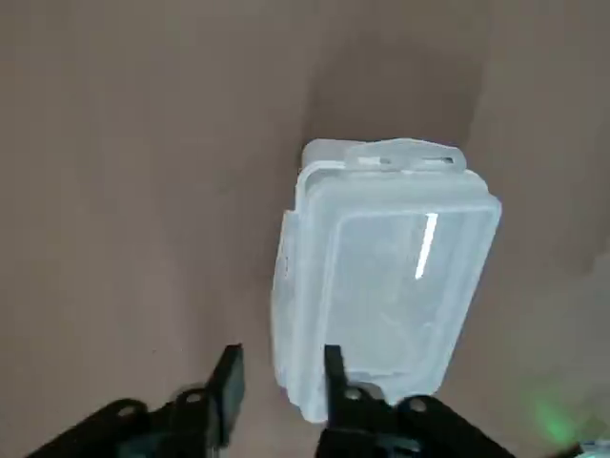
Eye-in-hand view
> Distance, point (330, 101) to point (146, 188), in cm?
Around 21.0 centimetres, point to point.
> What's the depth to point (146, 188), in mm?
It's about 388 millimetres away.
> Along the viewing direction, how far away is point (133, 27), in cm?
It's about 31.9 centimetres away.
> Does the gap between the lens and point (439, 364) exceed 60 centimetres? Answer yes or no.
No
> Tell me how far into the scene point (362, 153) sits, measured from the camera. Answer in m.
The camera is 0.286 metres from point (362, 153).
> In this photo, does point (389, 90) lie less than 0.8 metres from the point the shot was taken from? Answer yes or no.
Yes
